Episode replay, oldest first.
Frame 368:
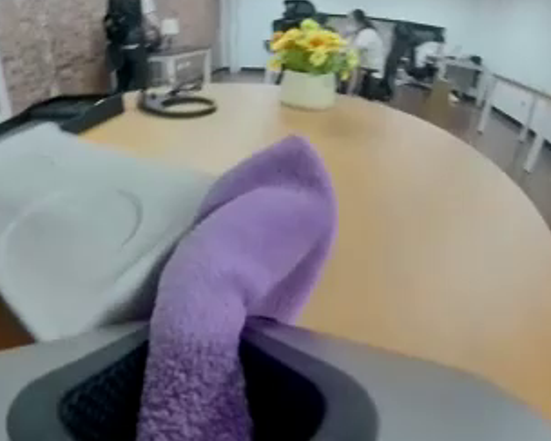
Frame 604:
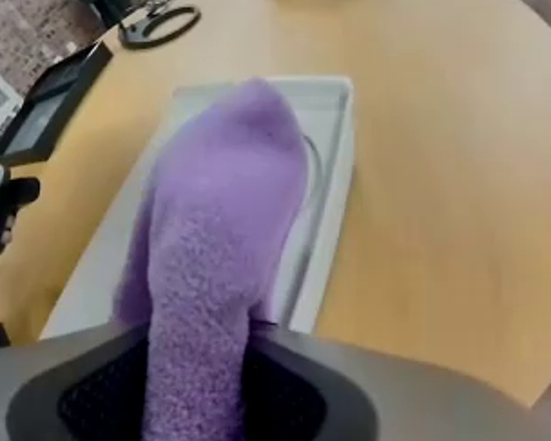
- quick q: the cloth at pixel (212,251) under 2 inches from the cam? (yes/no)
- no
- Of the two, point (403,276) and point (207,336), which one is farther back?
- point (403,276)
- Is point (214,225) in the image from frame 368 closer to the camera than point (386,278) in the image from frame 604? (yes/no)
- yes
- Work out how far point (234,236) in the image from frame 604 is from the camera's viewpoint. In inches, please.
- 3.4 inches
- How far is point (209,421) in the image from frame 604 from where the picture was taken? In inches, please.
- 2.8 inches
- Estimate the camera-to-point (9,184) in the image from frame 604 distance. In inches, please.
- 7.2 inches
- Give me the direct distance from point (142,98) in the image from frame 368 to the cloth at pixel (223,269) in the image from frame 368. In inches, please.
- 23.8 inches
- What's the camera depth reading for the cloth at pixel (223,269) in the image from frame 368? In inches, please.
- 3.5 inches
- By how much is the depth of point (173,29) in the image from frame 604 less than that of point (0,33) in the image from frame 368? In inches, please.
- 26.3 inches
